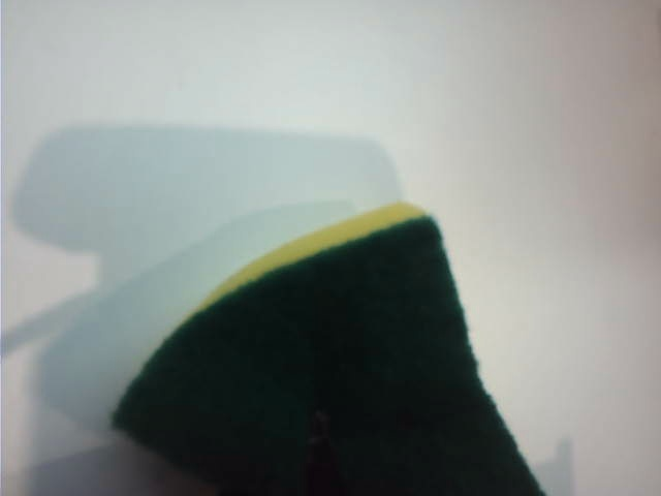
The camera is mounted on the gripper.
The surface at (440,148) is 0 centimetres above the work surface.
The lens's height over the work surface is 11 centimetres.
